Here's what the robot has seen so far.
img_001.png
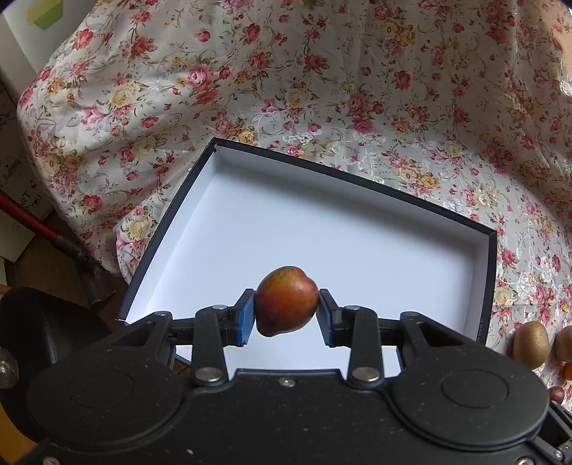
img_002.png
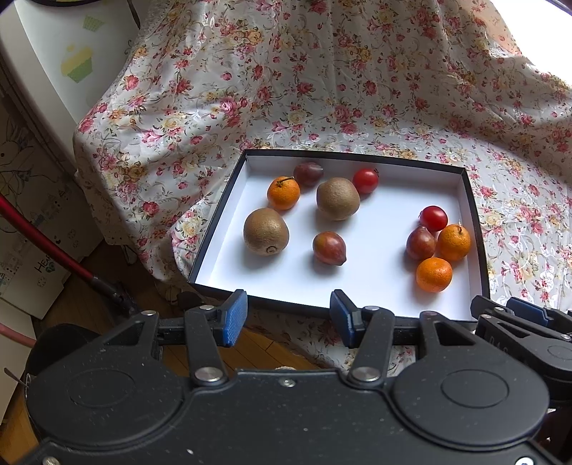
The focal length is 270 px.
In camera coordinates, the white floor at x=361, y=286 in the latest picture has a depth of 282 millimeters.
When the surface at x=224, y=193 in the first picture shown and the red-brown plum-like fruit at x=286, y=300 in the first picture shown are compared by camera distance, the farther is the surface at x=224, y=193 in the first picture shown.
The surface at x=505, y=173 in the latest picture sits 340 millimeters from the camera.
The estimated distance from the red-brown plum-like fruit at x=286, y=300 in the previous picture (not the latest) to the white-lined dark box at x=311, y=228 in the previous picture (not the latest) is 152 millimeters.
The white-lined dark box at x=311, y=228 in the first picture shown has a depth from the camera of 266 millimeters.
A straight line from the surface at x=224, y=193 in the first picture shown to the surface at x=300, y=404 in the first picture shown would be 259 millimeters long.
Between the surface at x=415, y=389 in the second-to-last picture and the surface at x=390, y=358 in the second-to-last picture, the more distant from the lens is the surface at x=390, y=358 in the second-to-last picture.
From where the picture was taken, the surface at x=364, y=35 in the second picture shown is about 348 millimeters away.
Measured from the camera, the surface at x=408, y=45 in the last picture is 350 millimeters away.
